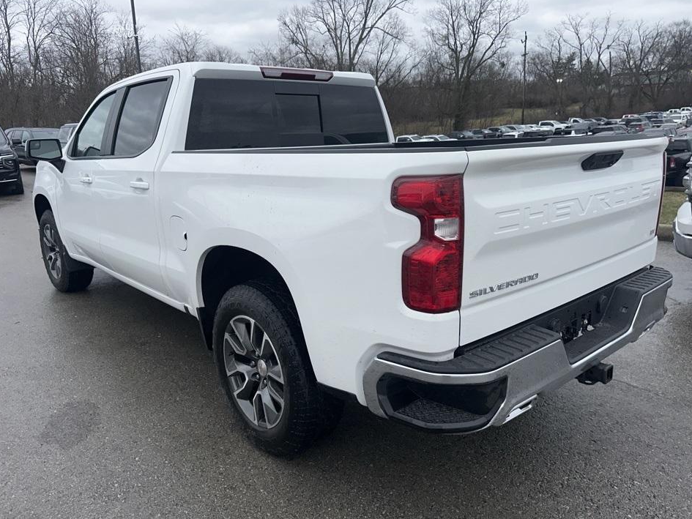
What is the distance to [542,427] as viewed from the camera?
3274 mm

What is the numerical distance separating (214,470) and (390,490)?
0.91 metres

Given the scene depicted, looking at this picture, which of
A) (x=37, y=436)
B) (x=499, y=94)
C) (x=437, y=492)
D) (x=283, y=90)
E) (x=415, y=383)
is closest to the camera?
(x=415, y=383)

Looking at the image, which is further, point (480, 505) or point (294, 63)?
point (294, 63)

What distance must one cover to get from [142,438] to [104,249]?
70.5 inches

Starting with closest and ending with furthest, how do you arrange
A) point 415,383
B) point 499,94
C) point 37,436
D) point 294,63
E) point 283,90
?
point 415,383 < point 37,436 < point 283,90 < point 294,63 < point 499,94

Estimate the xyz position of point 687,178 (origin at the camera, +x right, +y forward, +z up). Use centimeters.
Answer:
(331, 555, 78)

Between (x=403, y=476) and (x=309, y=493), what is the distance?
1.56 ft

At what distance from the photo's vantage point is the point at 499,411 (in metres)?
2.17

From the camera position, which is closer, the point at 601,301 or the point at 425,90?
the point at 601,301

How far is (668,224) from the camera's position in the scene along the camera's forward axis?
27.0 ft

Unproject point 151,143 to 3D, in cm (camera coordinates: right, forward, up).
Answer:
(-124, 367, 74)

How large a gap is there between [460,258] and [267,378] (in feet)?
4.33

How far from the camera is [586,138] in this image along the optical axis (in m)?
2.64

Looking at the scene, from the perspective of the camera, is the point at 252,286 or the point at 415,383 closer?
the point at 415,383

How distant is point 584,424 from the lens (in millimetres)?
3283

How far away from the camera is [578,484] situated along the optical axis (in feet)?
9.03

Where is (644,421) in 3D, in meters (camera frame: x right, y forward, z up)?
(1.74, 3.31, -0.94)

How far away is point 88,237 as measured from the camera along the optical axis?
475 centimetres

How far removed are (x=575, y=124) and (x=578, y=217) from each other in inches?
1947

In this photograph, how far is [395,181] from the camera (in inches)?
81.5

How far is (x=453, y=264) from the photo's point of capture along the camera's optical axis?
82.2 inches

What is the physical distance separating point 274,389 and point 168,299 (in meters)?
1.28
